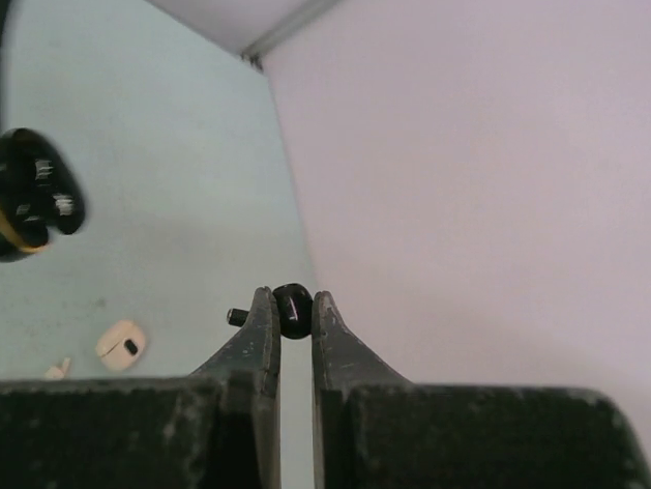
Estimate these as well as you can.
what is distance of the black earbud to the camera approximately 137 mm
